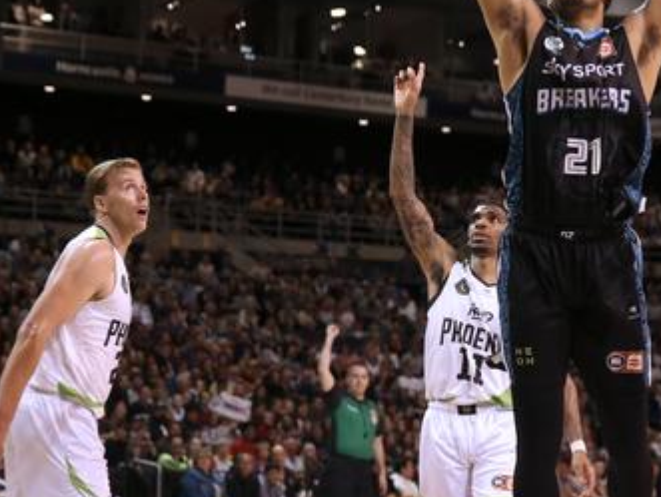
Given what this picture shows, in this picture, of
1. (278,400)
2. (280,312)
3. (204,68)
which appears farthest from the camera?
(204,68)

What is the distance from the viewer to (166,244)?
30.6 metres

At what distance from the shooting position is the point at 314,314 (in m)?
27.0

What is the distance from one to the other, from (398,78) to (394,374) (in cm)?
1756

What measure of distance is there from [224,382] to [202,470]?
4.75m

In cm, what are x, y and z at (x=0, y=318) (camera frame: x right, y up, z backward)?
(-411, -88, -2015)

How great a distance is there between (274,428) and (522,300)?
14.9 metres

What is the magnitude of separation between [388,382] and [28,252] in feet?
19.5

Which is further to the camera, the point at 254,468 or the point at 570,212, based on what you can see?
the point at 254,468

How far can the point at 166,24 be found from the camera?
3517 centimetres

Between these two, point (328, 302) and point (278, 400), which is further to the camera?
point (328, 302)

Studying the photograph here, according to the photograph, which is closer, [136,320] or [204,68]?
[136,320]

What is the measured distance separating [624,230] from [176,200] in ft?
87.0

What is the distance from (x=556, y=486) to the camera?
5152mm

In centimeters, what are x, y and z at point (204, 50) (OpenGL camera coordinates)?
(-267, 420, -3432)

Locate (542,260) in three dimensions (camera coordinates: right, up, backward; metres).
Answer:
(0.67, -0.04, -5.01)

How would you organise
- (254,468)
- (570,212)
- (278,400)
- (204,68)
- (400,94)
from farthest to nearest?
(204,68) > (278,400) > (254,468) > (400,94) > (570,212)

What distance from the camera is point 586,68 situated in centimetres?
502

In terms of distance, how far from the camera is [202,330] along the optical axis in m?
23.5

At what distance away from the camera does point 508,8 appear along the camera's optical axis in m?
5.09

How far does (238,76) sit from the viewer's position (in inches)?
1349

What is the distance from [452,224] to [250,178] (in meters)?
4.99

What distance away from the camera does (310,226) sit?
112ft
